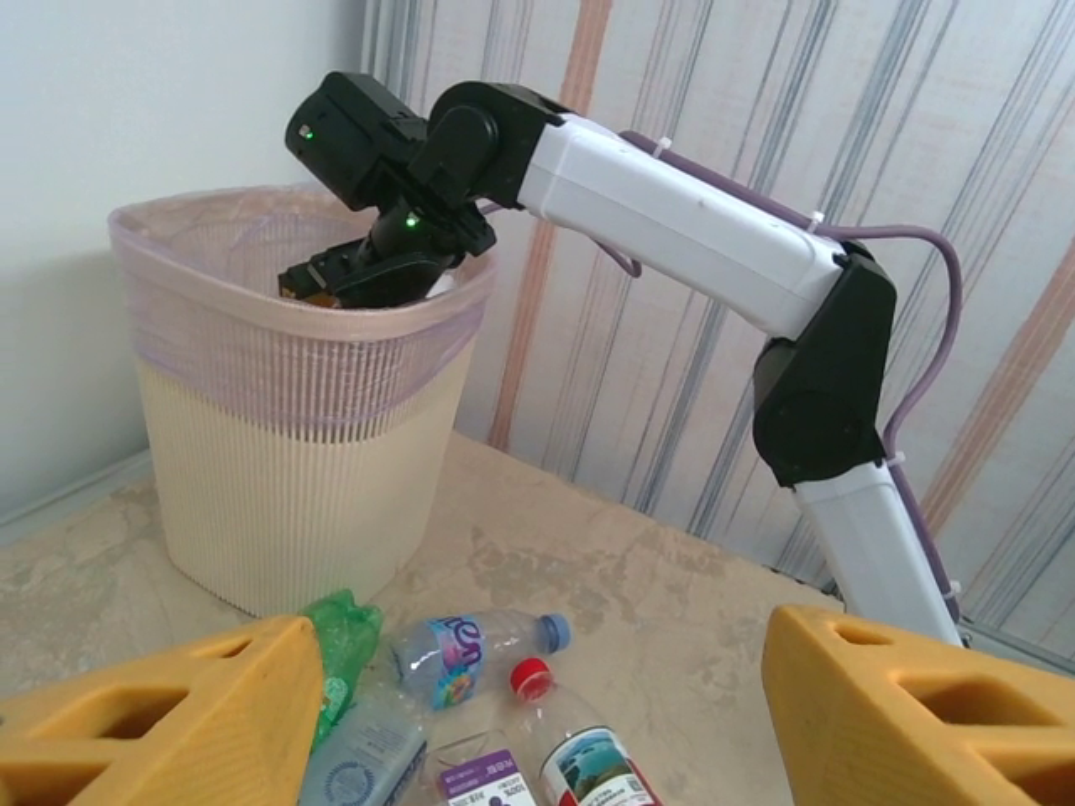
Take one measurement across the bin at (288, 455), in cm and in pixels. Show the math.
True size ≈ 37.1 cm
Edges: (292, 186), (355, 593)
Size in pixels = √((355 - 292)² + (593 - 186)²) = 412 px
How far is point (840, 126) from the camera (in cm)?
64.2
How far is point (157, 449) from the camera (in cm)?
51.2
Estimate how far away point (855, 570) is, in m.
0.401
